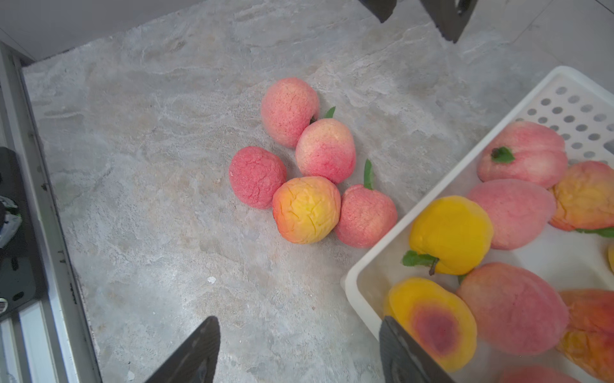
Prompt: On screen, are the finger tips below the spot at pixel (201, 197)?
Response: Yes

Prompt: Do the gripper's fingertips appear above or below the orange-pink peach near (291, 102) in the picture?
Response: Below

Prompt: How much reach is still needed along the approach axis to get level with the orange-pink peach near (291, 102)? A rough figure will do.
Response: 20 centimetres

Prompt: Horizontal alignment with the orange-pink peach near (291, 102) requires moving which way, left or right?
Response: Left

